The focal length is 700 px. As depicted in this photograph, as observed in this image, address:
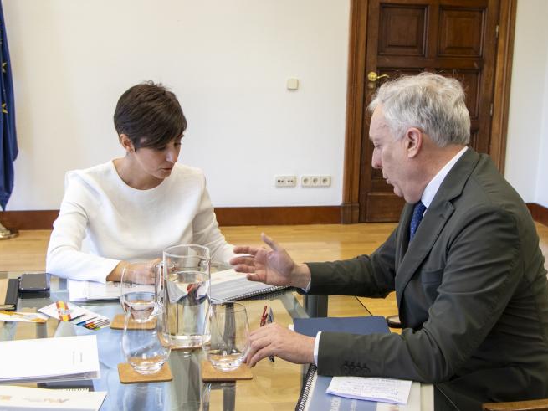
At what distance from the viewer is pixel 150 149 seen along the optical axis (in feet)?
7.00

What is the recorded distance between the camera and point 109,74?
16.2ft

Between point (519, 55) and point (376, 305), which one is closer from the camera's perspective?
point (376, 305)

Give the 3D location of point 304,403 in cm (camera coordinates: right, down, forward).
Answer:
(5, 35, 123)

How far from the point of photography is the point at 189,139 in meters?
5.12

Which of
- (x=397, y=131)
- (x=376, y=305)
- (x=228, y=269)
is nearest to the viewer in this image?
(x=397, y=131)

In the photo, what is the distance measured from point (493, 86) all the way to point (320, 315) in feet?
13.3

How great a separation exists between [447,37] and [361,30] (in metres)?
0.68

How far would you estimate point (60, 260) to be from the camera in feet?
6.43

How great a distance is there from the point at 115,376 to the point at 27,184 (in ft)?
13.0

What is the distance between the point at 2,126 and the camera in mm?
4696

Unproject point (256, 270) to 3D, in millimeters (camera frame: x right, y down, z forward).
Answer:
(-47, 173, 1869)

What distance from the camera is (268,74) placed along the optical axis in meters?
5.16

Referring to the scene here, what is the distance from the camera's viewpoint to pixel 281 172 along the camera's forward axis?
5.35m

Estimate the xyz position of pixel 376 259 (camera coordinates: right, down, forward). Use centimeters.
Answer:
(28, 15, 194)

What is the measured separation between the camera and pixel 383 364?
1.33m

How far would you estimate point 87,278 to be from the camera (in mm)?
1918

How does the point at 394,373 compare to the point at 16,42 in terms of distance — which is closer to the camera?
the point at 394,373

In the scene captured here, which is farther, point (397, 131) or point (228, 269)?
point (228, 269)

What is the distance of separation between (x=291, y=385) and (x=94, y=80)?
13.2 ft

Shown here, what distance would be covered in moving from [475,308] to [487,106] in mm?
4360

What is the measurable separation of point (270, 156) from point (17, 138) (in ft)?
5.97

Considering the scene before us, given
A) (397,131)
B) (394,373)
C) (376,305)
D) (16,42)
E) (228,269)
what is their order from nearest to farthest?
(394,373) → (397,131) → (228,269) → (376,305) → (16,42)
